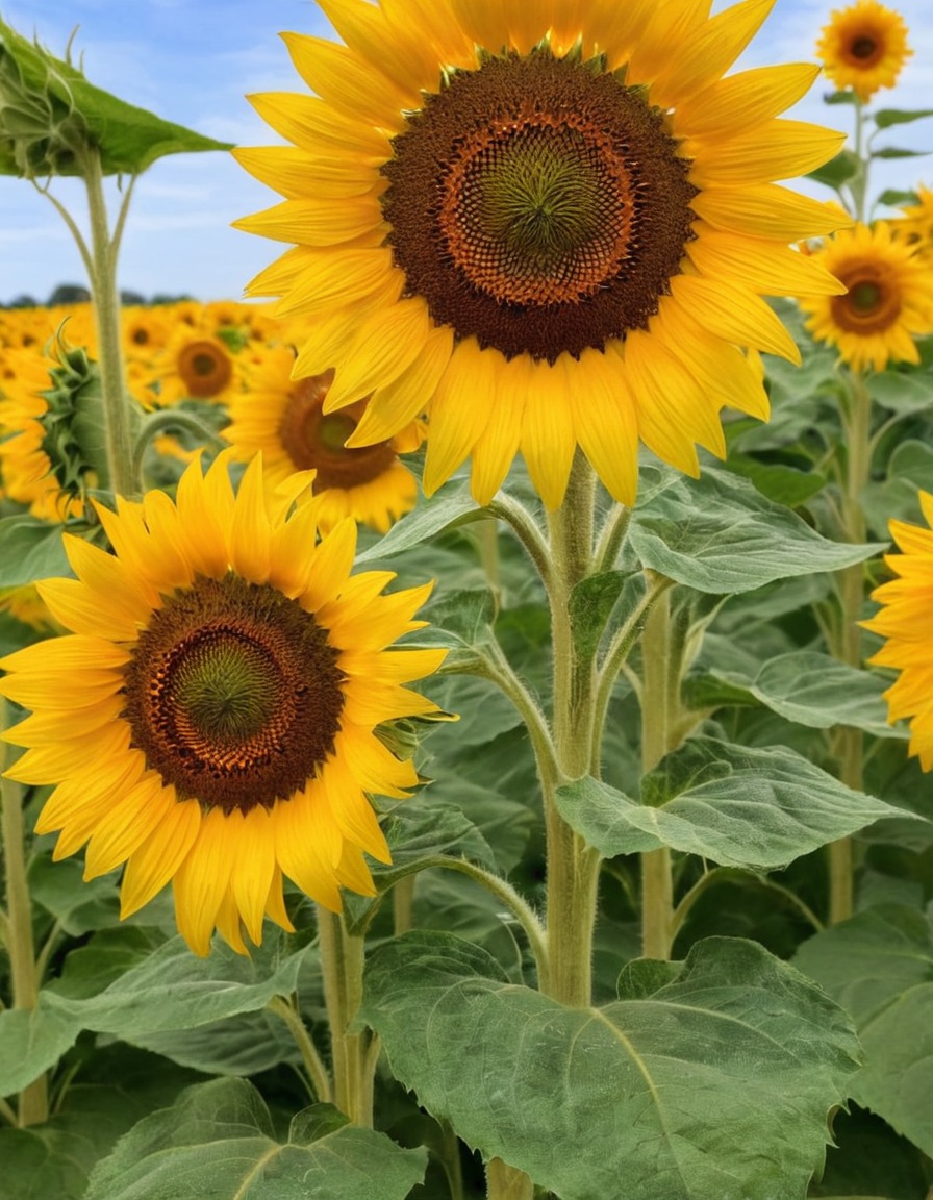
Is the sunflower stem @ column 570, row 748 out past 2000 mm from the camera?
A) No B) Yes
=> A)
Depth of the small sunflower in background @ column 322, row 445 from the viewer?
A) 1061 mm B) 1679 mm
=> B)
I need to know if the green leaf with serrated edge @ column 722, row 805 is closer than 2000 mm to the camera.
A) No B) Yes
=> B)
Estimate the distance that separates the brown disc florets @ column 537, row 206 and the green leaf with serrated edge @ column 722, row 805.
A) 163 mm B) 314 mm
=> B)
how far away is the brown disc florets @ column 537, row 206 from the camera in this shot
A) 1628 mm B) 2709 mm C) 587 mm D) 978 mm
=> D)
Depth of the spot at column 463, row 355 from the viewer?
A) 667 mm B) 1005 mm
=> B)
